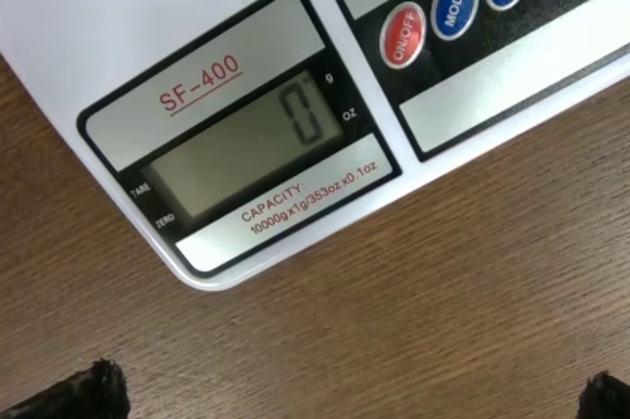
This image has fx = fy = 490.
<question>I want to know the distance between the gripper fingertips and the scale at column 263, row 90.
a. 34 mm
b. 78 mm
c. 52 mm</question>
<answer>b</answer>
